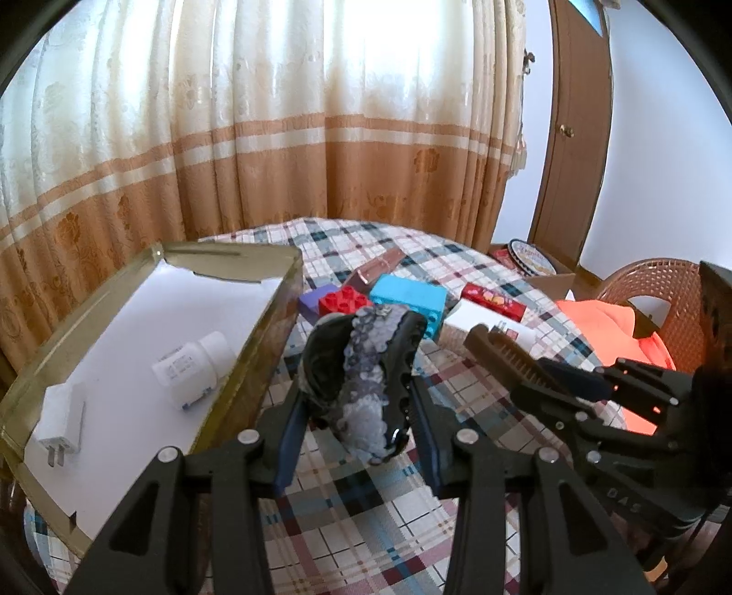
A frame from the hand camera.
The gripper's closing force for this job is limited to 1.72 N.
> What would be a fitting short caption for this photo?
Robot grippers over a cluttered table
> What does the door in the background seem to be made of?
The door seems to be made of brown wood.
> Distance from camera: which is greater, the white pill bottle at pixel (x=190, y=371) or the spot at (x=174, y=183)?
spot at (x=174, y=183)
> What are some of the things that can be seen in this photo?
There are robot grippers, a table with a checked cloth, a tray holding a white bottle and a charger, colorful blocks, a brush, curtains, a chair and a door.
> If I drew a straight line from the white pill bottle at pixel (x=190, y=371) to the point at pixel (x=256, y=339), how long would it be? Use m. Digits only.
0.048
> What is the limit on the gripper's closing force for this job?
The closing force is limited to 1.72 N.
